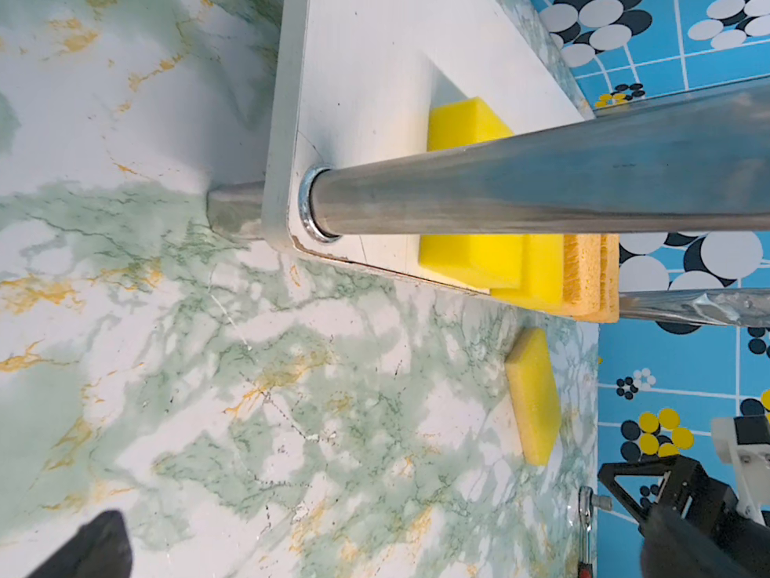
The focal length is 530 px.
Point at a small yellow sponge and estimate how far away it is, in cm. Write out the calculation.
Location: (531, 374)
Edge pixels: (521, 331), (548, 460)
Size in the image = sqrt((548 - 521)**2 + (460 - 331)**2) = 132 px
True size ~ 14.0 cm
Depth = focal length * true size / size in the image = 530 * 14.0 / 132 = 56.2 cm
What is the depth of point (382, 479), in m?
0.349
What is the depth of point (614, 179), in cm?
14.4
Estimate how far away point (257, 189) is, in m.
0.232
